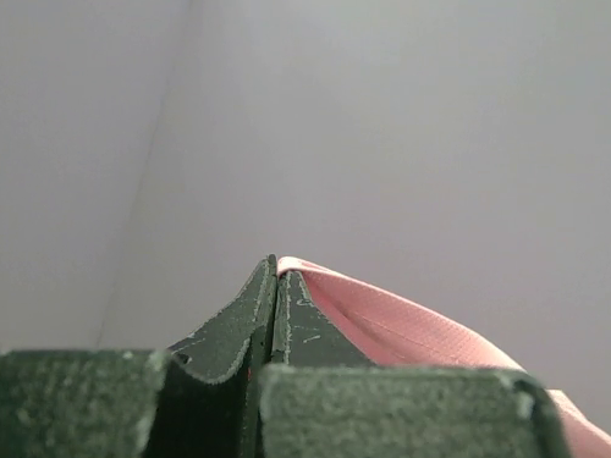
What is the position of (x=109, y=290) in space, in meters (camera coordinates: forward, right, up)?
(0.717, -0.295, -0.092)

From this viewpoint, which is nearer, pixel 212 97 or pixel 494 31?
pixel 494 31

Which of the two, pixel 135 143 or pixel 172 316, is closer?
pixel 135 143

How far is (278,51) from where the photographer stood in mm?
630

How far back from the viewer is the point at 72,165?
1.855 ft

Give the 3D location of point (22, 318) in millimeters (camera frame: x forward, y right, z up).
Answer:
(571, -341, -108)

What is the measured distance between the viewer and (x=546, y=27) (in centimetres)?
56.0

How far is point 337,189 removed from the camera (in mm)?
657

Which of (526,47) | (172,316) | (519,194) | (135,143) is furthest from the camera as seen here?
(172,316)

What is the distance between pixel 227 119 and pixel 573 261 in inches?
19.54

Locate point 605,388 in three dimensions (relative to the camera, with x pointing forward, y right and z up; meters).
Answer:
(0.668, 0.416, -0.222)

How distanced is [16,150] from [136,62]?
7.68 inches

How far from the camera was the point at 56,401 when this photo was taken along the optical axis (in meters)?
0.032

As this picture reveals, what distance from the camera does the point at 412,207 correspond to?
64.4cm

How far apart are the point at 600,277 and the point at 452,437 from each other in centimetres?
69.5

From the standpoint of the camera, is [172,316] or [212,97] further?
[172,316]

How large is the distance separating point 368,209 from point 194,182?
9.86 inches

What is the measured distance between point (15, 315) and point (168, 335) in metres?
0.235

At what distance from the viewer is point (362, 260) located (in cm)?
67.7

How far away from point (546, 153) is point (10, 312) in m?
0.670

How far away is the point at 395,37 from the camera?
598mm

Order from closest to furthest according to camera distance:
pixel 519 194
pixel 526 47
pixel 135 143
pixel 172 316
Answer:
pixel 526 47
pixel 519 194
pixel 135 143
pixel 172 316

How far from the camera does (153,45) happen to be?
0.625 meters
